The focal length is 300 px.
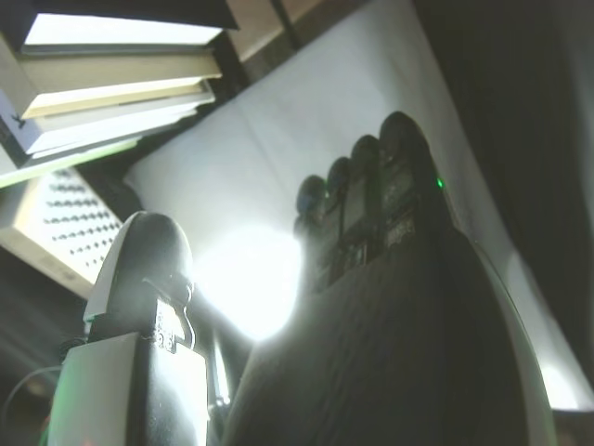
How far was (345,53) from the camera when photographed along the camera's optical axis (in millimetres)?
313

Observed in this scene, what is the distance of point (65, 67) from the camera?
0.165 m

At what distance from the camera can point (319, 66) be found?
0.330m

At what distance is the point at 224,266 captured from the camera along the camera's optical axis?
0.570 m

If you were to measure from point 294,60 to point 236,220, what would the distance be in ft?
0.836

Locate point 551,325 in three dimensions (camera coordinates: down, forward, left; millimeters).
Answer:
(155, 530, -410)

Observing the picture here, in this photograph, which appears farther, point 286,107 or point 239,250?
point 239,250

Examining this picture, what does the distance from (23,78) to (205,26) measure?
0.383 ft

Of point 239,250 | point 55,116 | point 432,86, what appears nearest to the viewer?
point 55,116

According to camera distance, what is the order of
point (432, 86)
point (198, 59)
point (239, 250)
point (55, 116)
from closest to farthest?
point (55, 116)
point (198, 59)
point (432, 86)
point (239, 250)

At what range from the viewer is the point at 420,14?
0.338m

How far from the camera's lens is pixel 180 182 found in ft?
1.671

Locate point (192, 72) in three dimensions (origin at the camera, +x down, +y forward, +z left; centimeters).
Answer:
(-13.2, 24.3, 10.0)

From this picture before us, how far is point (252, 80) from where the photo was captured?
1.231 feet

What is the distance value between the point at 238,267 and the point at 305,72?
34.2 cm

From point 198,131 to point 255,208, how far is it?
138 mm

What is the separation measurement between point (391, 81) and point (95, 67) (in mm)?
257

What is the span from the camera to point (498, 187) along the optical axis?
459 millimetres

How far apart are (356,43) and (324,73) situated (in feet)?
0.148

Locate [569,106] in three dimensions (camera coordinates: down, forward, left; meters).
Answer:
(-0.111, 0.255, -0.213)

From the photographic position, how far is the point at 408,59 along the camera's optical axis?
318mm

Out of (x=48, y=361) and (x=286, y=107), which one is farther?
(x=48, y=361)
